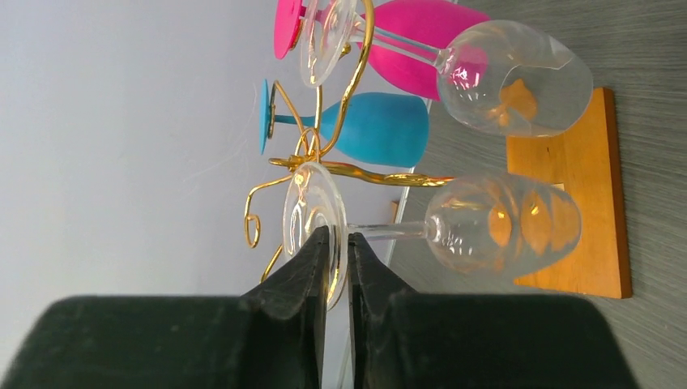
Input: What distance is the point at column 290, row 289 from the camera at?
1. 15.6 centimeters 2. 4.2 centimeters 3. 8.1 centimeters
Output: 3
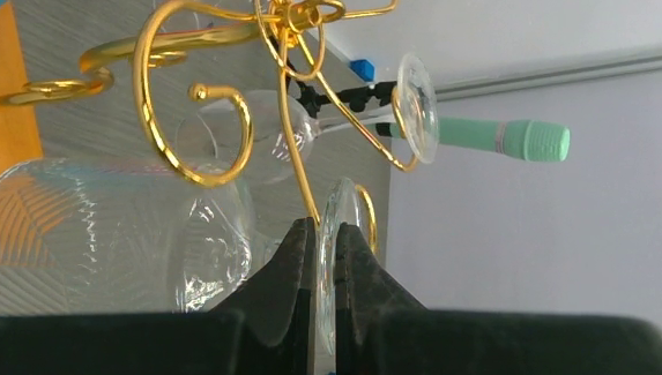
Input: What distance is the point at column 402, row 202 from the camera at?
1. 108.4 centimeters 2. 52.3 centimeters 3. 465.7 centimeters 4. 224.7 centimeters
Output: 1
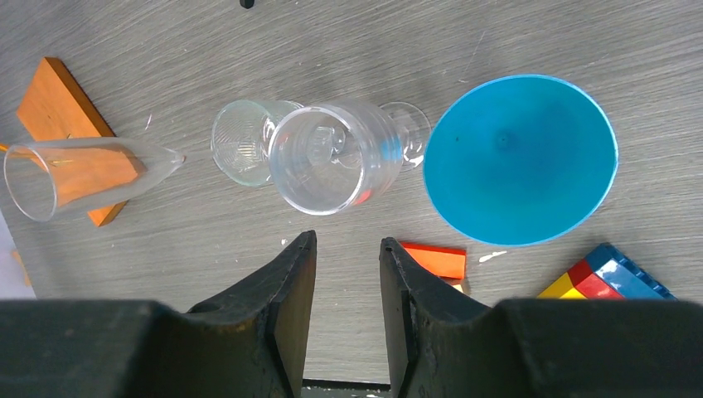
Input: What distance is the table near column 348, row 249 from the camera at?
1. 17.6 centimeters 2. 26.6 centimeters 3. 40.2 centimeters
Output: 3
